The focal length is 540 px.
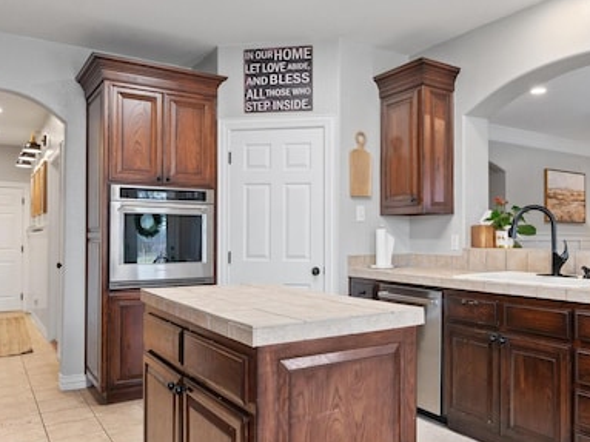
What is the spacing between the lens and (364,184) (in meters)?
4.12

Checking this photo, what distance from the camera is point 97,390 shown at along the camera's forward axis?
3962mm

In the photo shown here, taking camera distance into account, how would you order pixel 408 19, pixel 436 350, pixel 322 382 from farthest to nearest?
pixel 408 19 > pixel 436 350 > pixel 322 382

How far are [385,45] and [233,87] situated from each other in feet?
4.08

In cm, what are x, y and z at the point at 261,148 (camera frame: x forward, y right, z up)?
(426, -25, 56)

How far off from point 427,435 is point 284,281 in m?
1.62

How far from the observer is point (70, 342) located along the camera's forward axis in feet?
14.1

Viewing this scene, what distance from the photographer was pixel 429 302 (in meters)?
3.14

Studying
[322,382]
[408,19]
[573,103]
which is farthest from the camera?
[573,103]

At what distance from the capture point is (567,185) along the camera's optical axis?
7910mm

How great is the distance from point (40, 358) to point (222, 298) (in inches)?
160

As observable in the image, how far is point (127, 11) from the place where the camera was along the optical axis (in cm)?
379

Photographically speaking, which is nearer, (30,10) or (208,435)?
(208,435)

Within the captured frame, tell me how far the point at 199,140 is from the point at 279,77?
79cm

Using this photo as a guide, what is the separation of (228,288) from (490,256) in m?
2.00

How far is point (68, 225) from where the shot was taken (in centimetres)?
428

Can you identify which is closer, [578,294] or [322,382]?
[322,382]

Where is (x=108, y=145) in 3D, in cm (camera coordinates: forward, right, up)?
(385, -126, 51)

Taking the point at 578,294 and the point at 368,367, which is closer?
the point at 368,367

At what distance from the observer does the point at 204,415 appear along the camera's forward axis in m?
1.75

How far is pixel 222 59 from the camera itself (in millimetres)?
4391

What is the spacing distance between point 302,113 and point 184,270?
4.89 ft

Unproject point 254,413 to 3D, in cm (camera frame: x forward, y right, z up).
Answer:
(146, -10, -52)
